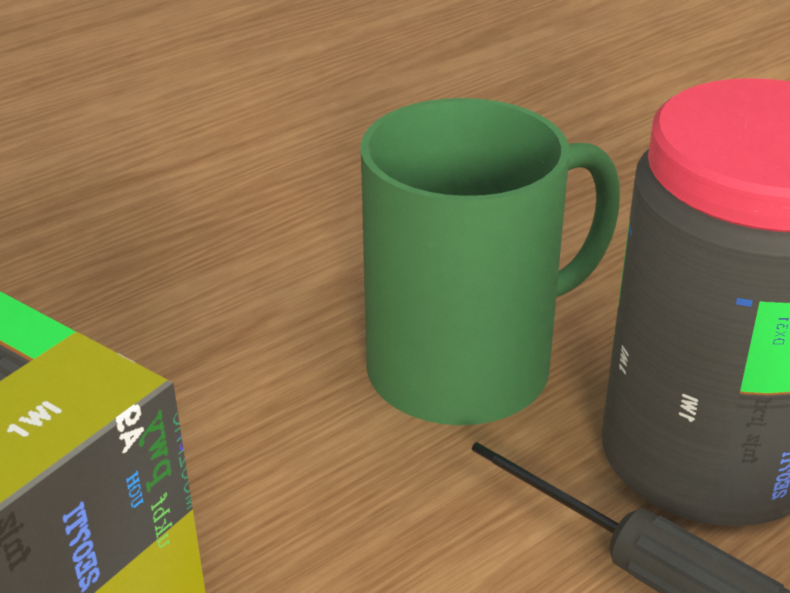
Ranking point (763,186) and point (248,496) by depth, the farther comes out as point (248,496).
The distance between the lens and point (356,402) is 481 millimetres.
The mug at pixel (470,254) has a depth from the camera of 422 millimetres.
